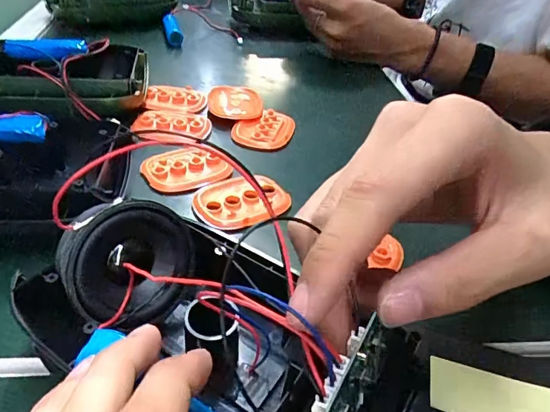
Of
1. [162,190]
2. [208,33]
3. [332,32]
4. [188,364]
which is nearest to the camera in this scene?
[188,364]

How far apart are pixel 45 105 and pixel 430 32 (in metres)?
0.412

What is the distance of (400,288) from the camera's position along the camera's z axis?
147mm

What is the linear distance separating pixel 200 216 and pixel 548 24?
444mm

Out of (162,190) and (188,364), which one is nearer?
(188,364)

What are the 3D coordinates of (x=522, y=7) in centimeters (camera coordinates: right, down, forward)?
(28.3, -22.8, 51.9)

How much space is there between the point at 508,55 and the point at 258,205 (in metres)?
0.382

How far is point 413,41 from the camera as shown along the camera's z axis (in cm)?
50.6

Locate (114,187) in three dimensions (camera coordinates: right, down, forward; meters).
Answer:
(-0.106, -0.012, 0.295)

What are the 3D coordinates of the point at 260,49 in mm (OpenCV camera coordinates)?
(-18, -195, 552)

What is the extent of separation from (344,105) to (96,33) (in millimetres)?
316

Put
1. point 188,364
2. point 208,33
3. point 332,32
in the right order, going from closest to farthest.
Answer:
1. point 188,364
2. point 332,32
3. point 208,33

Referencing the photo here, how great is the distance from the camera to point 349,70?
547 millimetres

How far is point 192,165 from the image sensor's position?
32.1cm

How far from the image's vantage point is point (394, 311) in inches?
5.79

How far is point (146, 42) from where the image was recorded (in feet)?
1.724

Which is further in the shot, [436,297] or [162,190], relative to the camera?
[162,190]

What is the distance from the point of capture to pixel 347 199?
133 millimetres

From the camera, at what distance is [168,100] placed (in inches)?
15.85

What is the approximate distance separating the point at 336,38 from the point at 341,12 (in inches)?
1.27

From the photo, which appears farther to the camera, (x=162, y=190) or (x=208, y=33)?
(x=208, y=33)

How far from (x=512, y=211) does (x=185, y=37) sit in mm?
465

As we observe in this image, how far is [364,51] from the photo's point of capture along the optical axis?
0.516m
